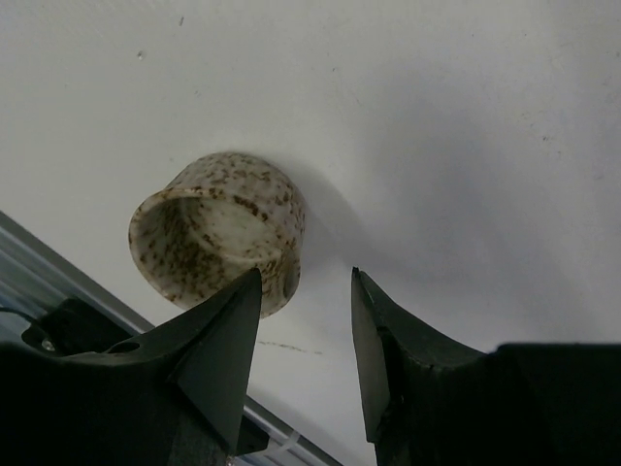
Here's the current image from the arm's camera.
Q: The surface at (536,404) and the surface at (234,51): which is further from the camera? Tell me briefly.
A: My answer is the surface at (234,51).
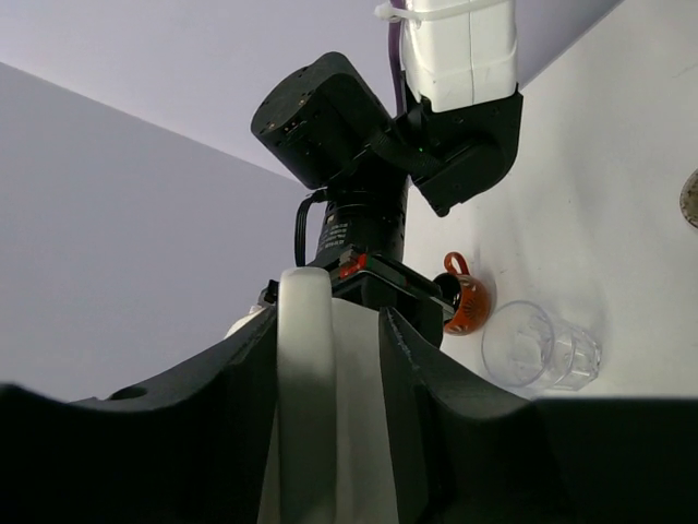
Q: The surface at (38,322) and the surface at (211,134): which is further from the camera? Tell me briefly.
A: My answer is the surface at (211,134).
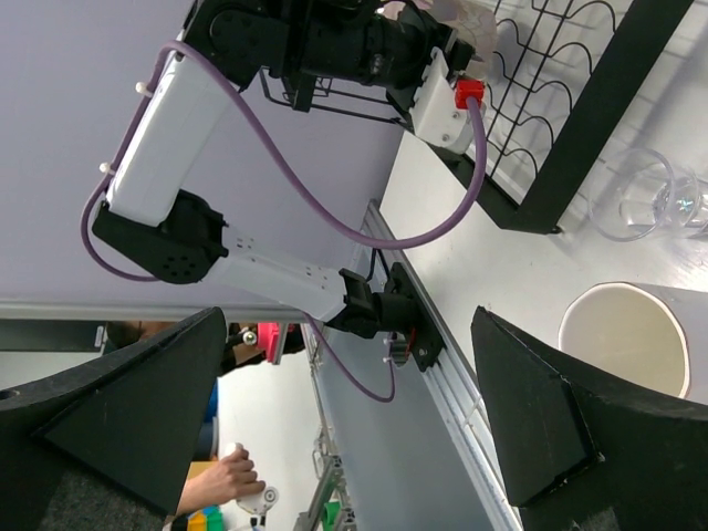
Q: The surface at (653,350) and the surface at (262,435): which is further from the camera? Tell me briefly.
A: My answer is the surface at (262,435).
